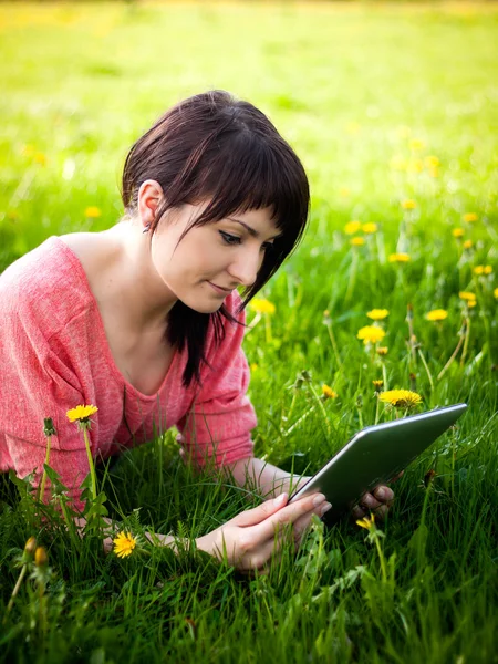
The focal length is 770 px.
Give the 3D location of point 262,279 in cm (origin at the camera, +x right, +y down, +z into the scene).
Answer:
(3, -12, 180)

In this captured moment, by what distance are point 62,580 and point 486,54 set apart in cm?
979

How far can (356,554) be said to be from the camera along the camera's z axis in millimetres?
1487

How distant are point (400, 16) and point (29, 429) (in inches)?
563

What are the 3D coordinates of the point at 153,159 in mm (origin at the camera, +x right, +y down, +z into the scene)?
(-206, -371, 1655)

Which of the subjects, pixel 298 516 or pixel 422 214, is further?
pixel 422 214

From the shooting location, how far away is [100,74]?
27.6 feet

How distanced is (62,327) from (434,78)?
25.1 ft

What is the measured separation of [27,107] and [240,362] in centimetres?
496

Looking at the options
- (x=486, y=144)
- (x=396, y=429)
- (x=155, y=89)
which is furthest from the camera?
(x=155, y=89)

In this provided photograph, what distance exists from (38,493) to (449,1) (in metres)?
17.4

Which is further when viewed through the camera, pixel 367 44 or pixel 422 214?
pixel 367 44

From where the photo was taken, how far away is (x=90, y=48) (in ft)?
33.9

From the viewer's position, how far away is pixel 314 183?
4.35 metres

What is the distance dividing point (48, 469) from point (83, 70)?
25.9ft

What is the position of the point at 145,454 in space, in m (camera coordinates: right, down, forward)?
(-0.26, 0.31, 1.94)

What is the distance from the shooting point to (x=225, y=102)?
167cm

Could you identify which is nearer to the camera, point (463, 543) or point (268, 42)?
point (463, 543)

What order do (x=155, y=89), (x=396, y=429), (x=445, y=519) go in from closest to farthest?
1. (x=396, y=429)
2. (x=445, y=519)
3. (x=155, y=89)

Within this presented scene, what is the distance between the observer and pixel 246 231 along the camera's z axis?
1573 mm

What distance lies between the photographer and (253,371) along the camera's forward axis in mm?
2379

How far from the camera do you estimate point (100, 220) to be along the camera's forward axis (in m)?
3.45

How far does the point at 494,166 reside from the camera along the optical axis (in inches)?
177
